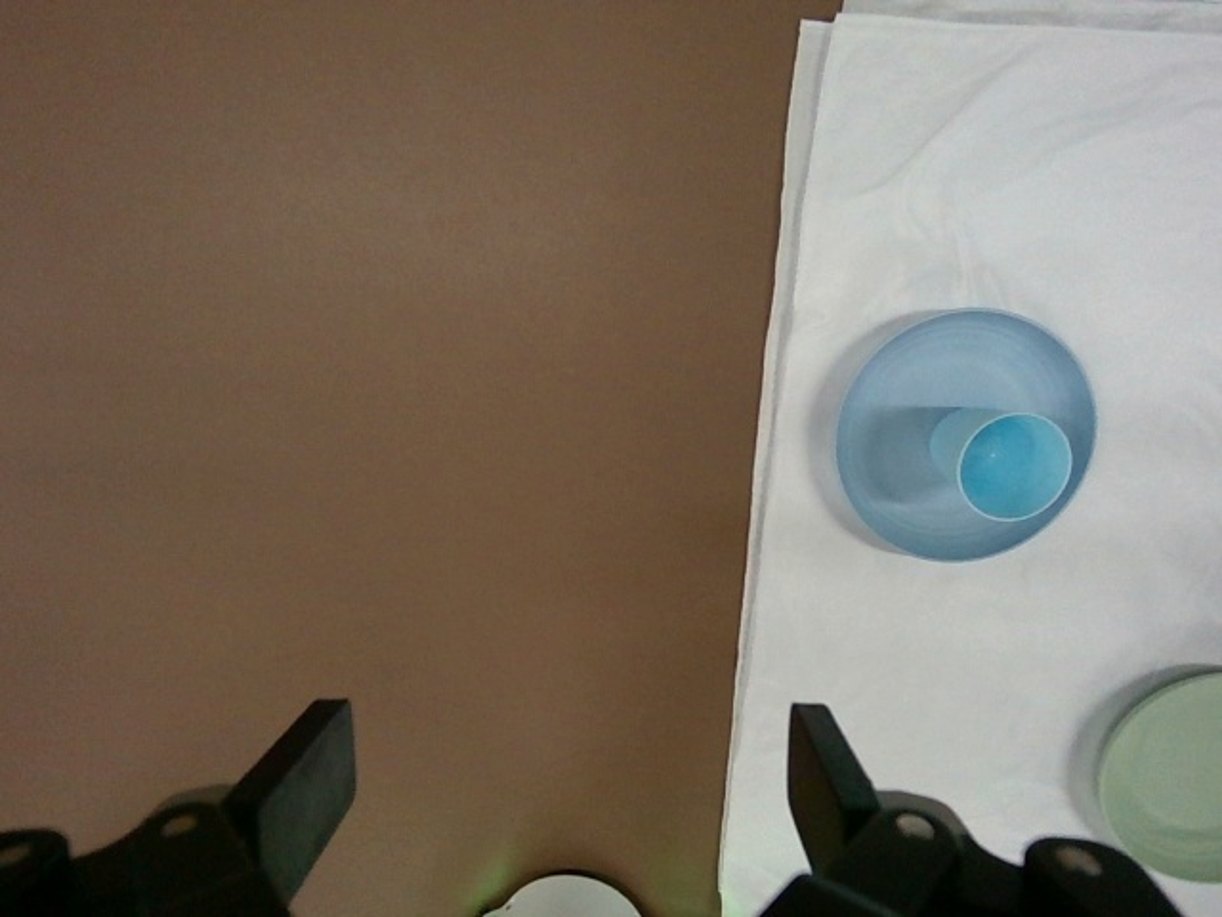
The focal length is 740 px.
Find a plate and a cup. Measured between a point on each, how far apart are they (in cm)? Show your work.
Plate: pixel (965, 358), depth ≈ 57.3 cm
Cup: pixel (1007, 459), depth ≈ 56.0 cm
Difference across the image ≈ 8.3 cm
Depth difference = 57.3 − 56.0 = 1.3 cm
Distance = √(difference across the image² + depth difference²) = √(8.3² + 1.3²) = 8.4 cm
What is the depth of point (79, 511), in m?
0.649
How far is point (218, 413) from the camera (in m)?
0.623
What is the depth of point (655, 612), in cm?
64.0
